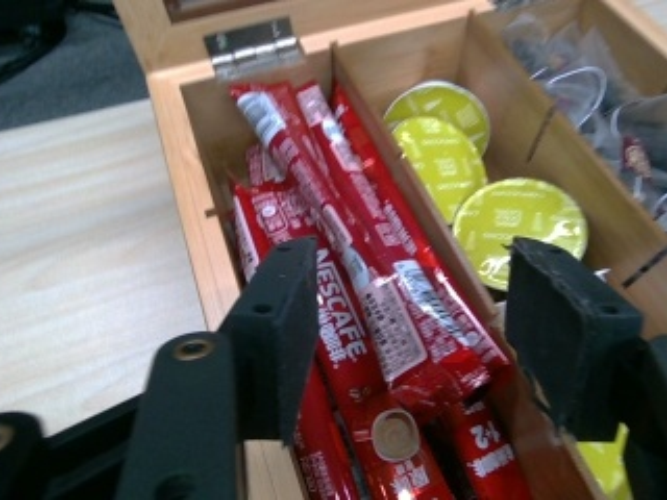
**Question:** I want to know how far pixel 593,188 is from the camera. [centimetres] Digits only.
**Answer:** 16.7

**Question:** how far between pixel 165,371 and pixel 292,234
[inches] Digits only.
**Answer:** 3.8

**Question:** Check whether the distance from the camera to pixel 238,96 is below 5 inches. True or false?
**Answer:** False.

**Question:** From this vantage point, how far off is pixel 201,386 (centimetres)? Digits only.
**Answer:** 6.2

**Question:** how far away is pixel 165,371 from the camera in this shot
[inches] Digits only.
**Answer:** 2.6

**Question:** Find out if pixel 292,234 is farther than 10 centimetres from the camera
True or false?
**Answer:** True.

